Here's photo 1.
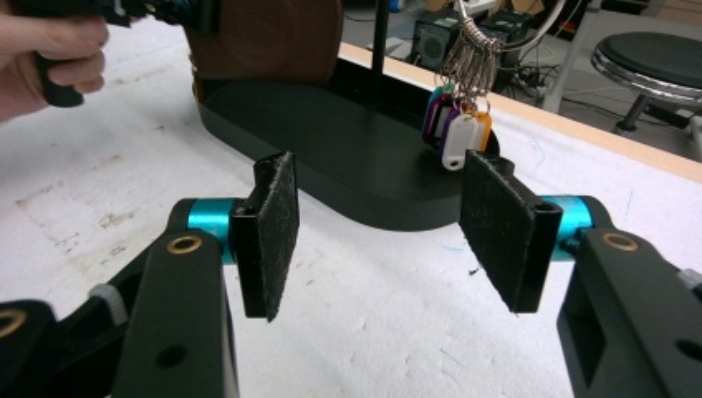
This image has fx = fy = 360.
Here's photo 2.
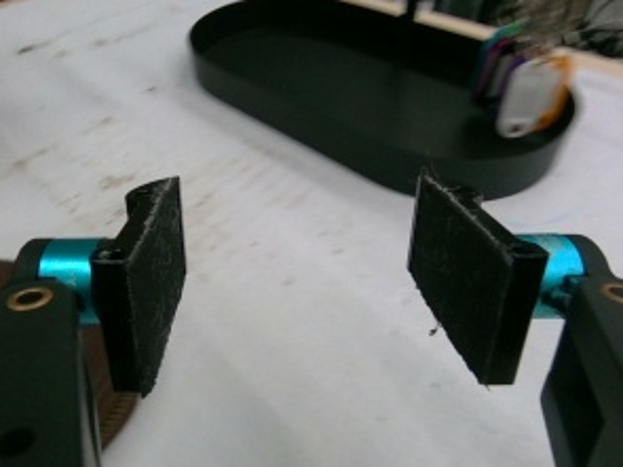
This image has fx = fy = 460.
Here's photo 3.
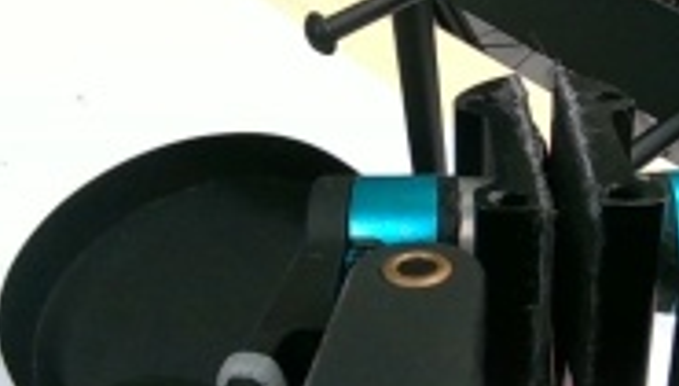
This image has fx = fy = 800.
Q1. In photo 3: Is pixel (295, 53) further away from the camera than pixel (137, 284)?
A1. Yes.

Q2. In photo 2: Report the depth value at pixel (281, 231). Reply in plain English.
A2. Its depth is about 25.1 centimeters.

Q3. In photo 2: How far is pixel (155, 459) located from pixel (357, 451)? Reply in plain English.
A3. About 7.6 centimeters, straight-line.

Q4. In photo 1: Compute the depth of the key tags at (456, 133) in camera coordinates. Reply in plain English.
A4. Somewhere near 26.9 centimeters.

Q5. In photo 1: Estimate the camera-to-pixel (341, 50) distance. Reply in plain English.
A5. Roughly 49.8 centimeters.

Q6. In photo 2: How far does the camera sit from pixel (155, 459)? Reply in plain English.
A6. It's about 16.7 centimeters away.

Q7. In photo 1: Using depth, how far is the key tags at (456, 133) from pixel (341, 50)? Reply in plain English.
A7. 29.1 centimeters or so.

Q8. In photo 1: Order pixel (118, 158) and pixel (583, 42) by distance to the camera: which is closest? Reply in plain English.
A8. The nearer one is pixel (118, 158).

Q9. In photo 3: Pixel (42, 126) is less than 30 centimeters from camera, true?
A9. No.

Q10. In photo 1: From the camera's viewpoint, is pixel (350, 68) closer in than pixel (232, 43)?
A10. No.

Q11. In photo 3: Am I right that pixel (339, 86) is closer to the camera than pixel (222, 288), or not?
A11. No.

